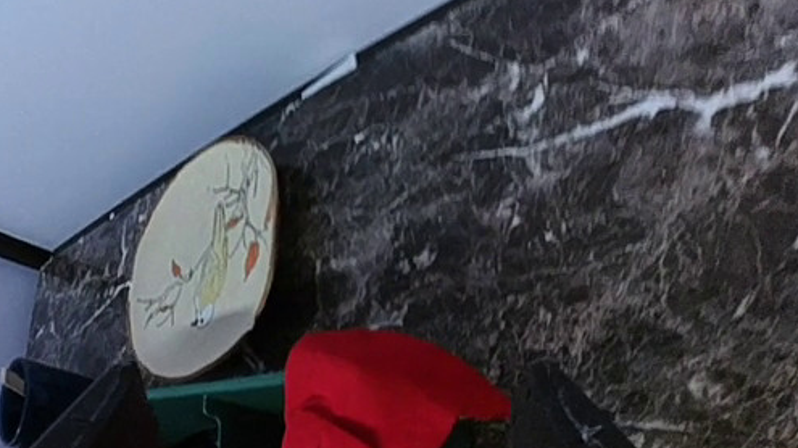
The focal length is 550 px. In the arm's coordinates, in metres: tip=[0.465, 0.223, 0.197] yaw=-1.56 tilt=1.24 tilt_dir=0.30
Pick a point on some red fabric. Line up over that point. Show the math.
Red fabric: pixel (378, 398)
Spot straight below the gripper: (612, 438)
Gap right in the image ≈ -0.061 m
Gap up in the image ≈ 0.019 m
Image right, in the arm's axes = (cos(yaw), sin(yaw)) = (cos(-1.56), sin(-1.56)) = (0.011, -1.000)
Image up, in the arm's axes = (-sin(yaw), cos(yaw)) = (1.000, 0.011)
Move = gap right · image right + gap up · image up = -0.061 · (0.011, -1.000) + 0.019 · (1.000, 0.011) = (0.018, 0.061) m
New position = tip + move = (0.465, 0.223) + (0.018, 0.061) = (0.483, 0.284) m
Length of the move = √(0.018² + 0.061²) = 0.064 m
Lined up already (within 0.02 m)? 0.064 ≥ 0.02, so no
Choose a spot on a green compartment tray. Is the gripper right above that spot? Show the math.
Green compartment tray: pixel (234, 411)
Spot straight below the gripper: (612, 438)
Gap right in the image ≈ -0.175 m
Gap up in the image ≈ 0.028 m
Image right, in the arm's axes = (cos(yaw), sin(yaw)) = (cos(-1.56), sin(-1.56)) = (0.011, -1.000)
Image up, in the arm's axes = (-sin(yaw), cos(yaw)) = (1.000, 0.011)
Move = gap right · image right + gap up · image up = -0.175 · (0.011, -1.000) + 0.028 · (1.000, 0.011) = (0.026, 0.175) m
New position = tip + move = (0.465, 0.223) + (0.026, 0.175) = (0.491, 0.398) m
Length of the move = √(0.026² + 0.175²) = 0.177 m
Lined up (within 0.02 m)? 0.177 ≥ 0.02, so no
